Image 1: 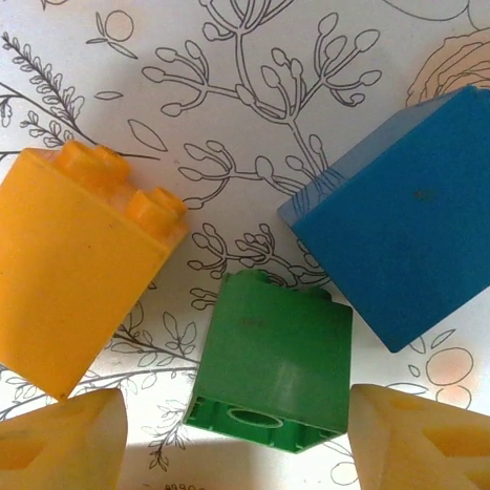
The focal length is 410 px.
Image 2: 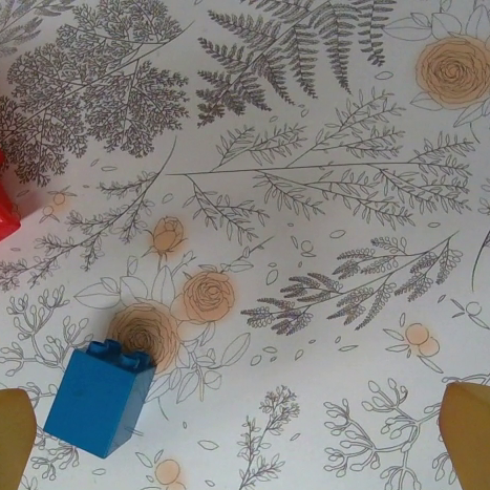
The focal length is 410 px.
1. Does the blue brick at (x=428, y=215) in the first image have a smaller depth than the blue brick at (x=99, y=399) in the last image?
yes
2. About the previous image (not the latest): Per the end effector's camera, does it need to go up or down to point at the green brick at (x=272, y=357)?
up
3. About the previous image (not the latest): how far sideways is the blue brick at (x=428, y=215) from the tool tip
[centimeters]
right 3.3 centimeters
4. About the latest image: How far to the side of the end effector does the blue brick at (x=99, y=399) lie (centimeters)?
left 5.9 centimeters
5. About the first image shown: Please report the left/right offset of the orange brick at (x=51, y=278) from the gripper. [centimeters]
left 3.4 centimeters
